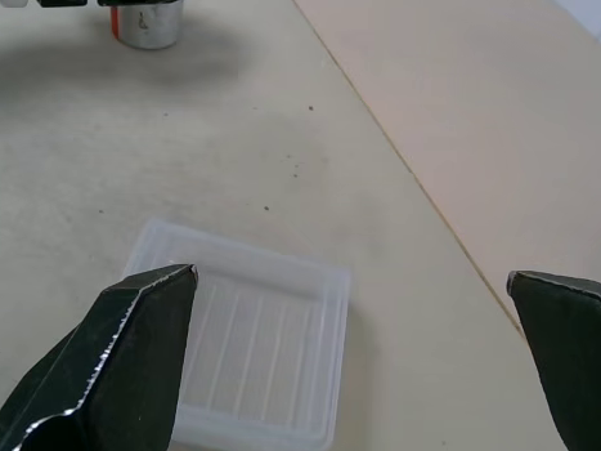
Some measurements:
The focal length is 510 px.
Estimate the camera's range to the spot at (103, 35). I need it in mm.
363 mm

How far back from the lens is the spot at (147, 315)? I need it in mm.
75 mm

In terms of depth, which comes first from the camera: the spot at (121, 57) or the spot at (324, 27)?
The spot at (121, 57)

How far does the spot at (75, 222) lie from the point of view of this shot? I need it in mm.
269 mm

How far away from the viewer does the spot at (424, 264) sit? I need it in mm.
310 mm

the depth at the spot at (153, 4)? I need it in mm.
343 mm

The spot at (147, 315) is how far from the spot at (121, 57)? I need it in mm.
322 mm

